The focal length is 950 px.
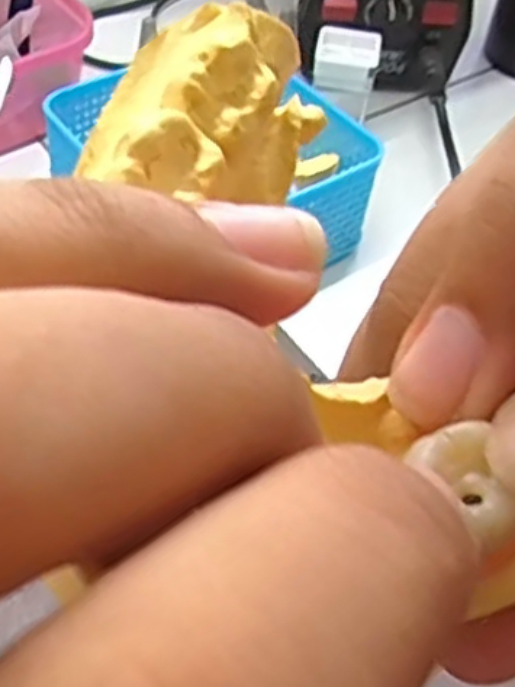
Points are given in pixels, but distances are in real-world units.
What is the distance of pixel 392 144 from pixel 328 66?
0.281 ft

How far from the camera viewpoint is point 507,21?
2.015 ft

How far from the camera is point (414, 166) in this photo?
57.4 cm

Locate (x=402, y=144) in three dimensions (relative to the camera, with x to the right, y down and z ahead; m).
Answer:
(0.089, -0.123, 0.590)

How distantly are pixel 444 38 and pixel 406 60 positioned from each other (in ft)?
0.08

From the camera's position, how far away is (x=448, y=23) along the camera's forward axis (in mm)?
567

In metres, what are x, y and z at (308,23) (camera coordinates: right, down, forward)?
(0.030, -0.189, 0.562)

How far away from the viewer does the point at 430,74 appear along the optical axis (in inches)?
22.59

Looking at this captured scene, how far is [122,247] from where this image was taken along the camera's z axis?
6.4cm

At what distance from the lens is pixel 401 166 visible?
58.5 centimetres

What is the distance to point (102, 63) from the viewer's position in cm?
59.3

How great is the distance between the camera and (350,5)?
559 millimetres

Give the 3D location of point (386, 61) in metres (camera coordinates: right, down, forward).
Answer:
(0.080, -0.176, 0.596)

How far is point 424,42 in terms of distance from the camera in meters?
0.58

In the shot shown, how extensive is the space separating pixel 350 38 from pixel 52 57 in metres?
0.17
